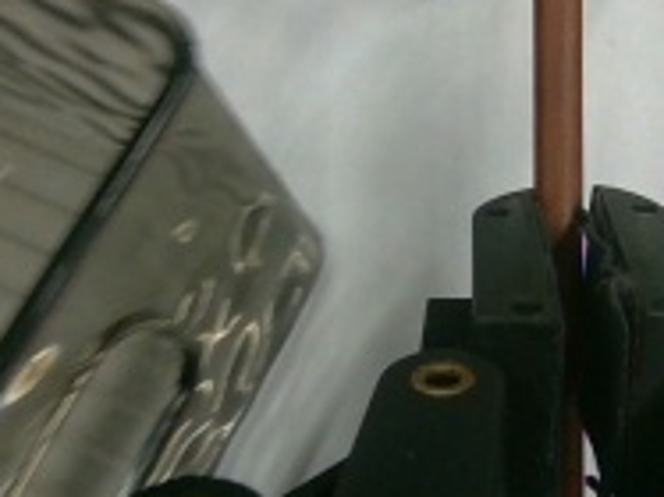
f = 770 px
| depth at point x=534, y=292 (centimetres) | 7.8 |
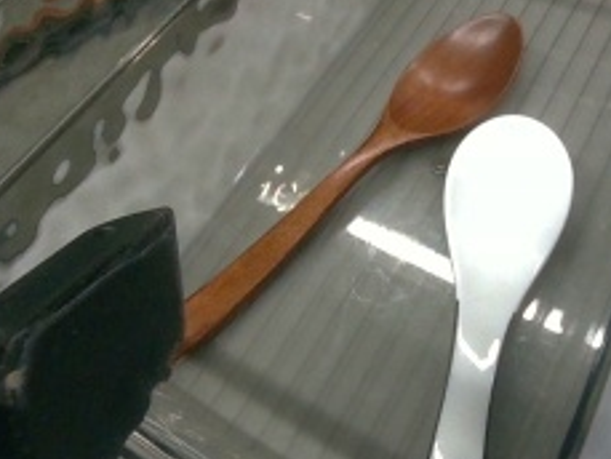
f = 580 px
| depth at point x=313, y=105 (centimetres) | 25.4 |
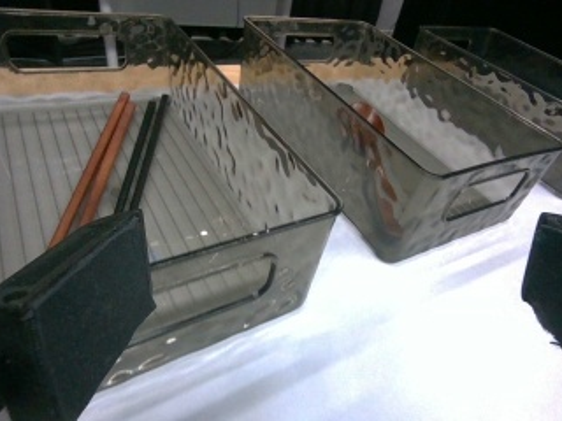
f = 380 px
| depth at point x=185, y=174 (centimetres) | 29.0 |
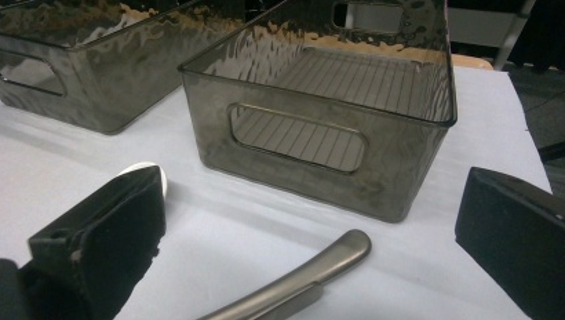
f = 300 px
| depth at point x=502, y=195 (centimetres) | 7.0 |
